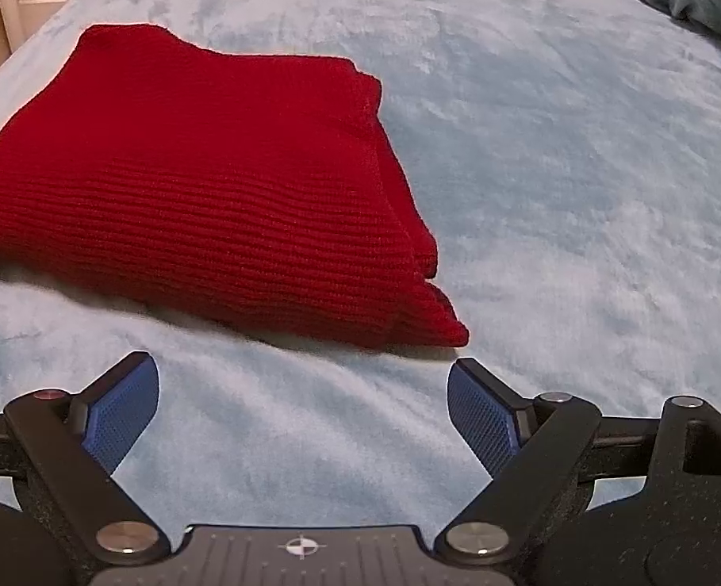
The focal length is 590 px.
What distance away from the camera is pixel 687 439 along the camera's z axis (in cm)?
8.4

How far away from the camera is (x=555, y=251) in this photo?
1.441 ft

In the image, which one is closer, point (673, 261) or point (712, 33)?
point (673, 261)

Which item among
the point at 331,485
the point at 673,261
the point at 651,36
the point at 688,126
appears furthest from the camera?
the point at 651,36

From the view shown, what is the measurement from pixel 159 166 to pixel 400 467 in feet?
0.741

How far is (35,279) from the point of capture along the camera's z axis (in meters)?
0.360

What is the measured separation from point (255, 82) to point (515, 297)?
24.8cm

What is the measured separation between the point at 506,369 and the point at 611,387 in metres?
0.074

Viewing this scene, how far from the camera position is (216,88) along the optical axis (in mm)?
401

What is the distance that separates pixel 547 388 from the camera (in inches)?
14.04

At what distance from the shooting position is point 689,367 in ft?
1.213

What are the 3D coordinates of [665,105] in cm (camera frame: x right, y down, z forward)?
(37.0, -21.1, 60.7)

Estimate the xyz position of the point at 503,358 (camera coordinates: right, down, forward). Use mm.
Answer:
(92, 43, 371)

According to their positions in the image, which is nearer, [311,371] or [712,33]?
[311,371]

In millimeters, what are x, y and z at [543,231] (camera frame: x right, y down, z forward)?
(147, -46, 452)

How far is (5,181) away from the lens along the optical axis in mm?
328

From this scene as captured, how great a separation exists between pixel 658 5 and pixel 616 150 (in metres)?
0.548

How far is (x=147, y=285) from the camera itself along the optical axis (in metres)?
0.335

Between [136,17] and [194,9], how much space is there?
77mm

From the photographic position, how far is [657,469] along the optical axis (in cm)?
7.3

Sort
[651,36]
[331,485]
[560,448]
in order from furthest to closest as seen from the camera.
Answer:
[651,36] > [331,485] > [560,448]

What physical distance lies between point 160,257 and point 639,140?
0.487 meters

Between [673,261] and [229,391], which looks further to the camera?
[673,261]
